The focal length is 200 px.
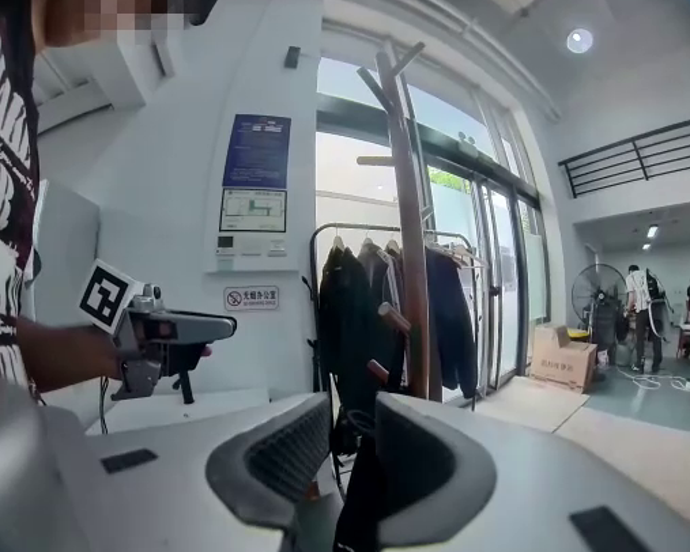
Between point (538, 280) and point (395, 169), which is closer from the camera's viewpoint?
point (395, 169)

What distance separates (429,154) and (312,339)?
75.05 inches

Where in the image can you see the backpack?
[357, 521]

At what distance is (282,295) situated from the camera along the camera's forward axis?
2.968ft

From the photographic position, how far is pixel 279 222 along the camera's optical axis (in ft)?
2.999

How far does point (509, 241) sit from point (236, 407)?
2.945 meters

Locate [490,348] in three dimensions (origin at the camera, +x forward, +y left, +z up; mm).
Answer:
(1767, -1515, -735)

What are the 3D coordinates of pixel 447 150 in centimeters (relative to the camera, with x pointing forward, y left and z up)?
(171.7, -96.6, 123.9)

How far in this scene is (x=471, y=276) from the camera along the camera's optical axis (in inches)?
47.76

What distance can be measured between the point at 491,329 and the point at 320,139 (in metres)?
2.332

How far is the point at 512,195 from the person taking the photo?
2144 mm

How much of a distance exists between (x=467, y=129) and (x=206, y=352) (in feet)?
10.583

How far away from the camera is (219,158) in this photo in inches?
33.41

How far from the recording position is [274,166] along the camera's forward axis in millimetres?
927

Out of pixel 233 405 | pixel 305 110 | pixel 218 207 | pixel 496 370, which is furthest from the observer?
pixel 496 370

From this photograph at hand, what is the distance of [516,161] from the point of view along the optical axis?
2508 mm

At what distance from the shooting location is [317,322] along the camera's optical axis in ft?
2.887

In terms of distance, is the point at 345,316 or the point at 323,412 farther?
the point at 345,316
